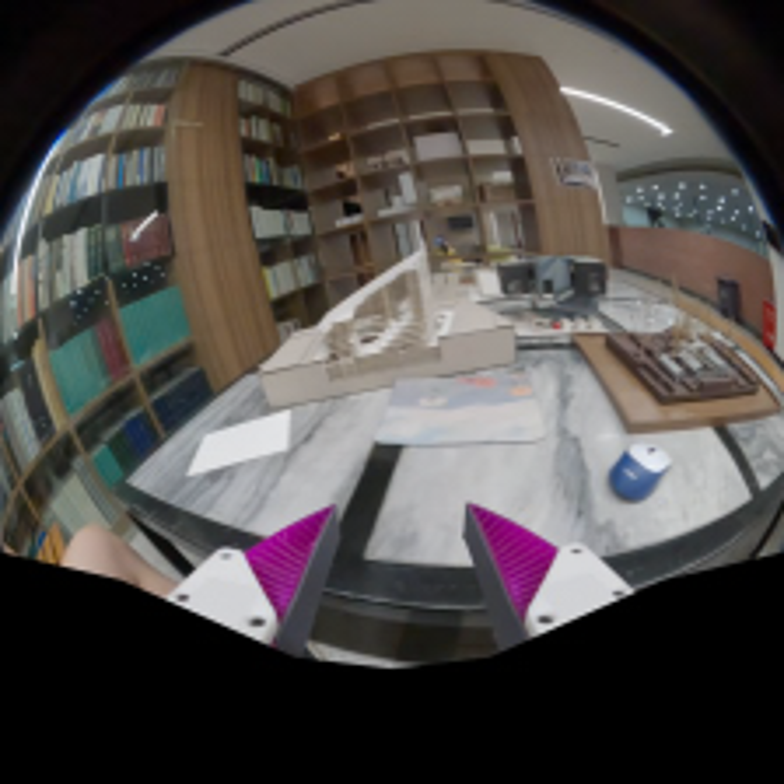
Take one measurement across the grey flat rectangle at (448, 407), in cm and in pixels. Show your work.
Actual size ≈ 25.9 cm
Endpoints: (385, 410), (536, 405)
Size in pixels = √((536 − 385)² + (410 − 405)²) = 151 px
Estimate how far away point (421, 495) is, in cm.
34.8
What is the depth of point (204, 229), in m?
1.378
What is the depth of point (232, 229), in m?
1.613
